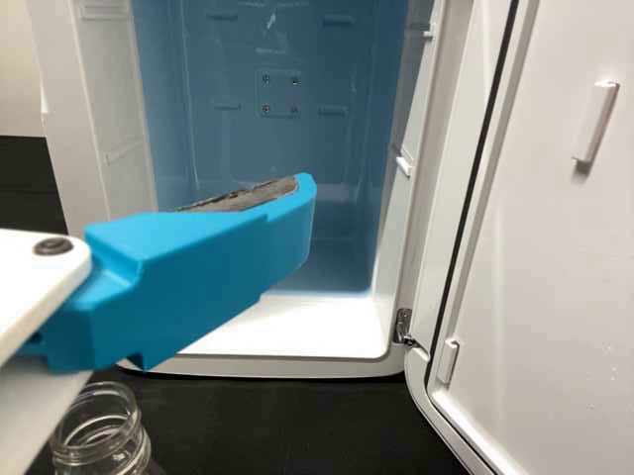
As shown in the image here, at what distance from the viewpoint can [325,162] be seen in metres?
0.485

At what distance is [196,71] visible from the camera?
0.435m

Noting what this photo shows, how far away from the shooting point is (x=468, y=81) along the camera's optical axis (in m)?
0.259

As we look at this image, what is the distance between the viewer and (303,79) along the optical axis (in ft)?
1.450

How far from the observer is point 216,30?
0.419 metres

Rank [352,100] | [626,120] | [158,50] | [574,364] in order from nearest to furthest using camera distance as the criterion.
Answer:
[626,120] < [574,364] < [158,50] < [352,100]

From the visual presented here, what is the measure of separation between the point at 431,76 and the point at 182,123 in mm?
271

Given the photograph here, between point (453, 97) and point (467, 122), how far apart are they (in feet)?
0.076

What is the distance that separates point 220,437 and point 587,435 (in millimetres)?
240

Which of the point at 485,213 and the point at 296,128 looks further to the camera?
the point at 296,128

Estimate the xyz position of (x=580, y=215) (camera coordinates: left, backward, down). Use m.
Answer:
(-0.127, -0.208, -0.011)

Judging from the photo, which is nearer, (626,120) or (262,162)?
(626,120)

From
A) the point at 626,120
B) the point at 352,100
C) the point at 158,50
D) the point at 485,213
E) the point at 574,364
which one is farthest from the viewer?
the point at 352,100

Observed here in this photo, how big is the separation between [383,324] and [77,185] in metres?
0.265

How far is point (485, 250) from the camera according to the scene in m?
0.266

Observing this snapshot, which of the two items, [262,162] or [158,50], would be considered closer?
[158,50]

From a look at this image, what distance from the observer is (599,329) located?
0.206 metres

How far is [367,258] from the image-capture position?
0.461 meters

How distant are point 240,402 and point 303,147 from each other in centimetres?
26.9

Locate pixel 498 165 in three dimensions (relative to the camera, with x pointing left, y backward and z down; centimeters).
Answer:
(-10.6, -24.9, -4.2)

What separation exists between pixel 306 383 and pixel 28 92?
1.037m

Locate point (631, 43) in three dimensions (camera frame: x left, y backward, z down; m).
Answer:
(-0.131, -0.178, -0.080)

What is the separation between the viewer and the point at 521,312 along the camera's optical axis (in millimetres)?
247
